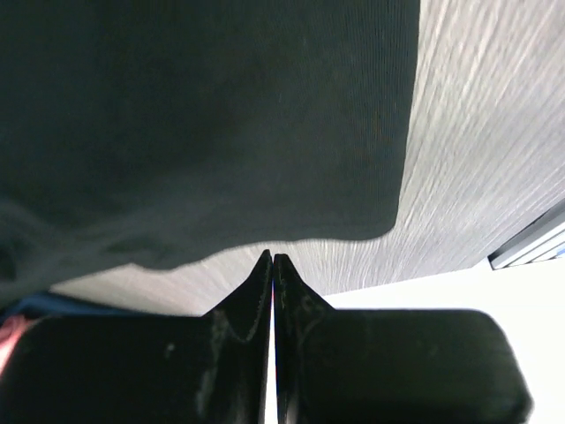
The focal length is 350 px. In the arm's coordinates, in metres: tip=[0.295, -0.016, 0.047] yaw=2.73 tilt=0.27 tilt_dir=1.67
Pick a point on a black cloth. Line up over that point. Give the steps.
Black cloth: at (175, 132)
Spot straight below the gripper: (267, 195)
Offset right in the picture ~ -0.029 m
Offset up in the picture ~ 0.049 m
Picture right, in the arm's axes = (cos(yaw), sin(yaw)) = (cos(2.73), sin(2.73)) = (-0.916, 0.400)
Picture up, in the arm's axes = (-sin(yaw), cos(yaw)) = (-0.400, -0.916)
Move = offset right * picture right + offset up * picture up = -0.029 * (-0.916, 0.400) + 0.049 * (-0.400, -0.916) = (0.007, -0.056) m
New position = tip + move = (0.295, -0.016) + (0.007, -0.056) = (0.302, -0.072) m
Length of the move = sqrt(0.007**2 + (-0.056)**2) = 0.056 m
Already lined up (within 0.02 m)? 0.056 >= 0.02, so no
